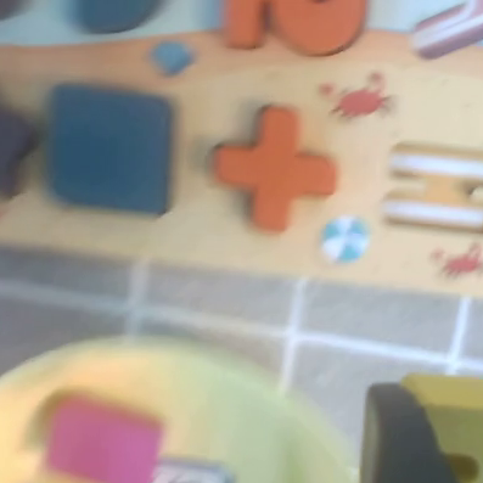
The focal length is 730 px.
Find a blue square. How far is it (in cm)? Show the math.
Position in the image: (108, 134)
Opposite edges: (49, 145), (169, 152)
Apparent size = sqrt((169 - 49)^2 + (152 - 145)^2) = 120 px
Real size: about 3.4 cm
Distance = focal length * real size / apparent size = 730 * 3.4 / 120 = 20.7 cm
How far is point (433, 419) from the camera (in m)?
0.118
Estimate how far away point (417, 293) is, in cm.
21.9
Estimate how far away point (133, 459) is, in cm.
21.8
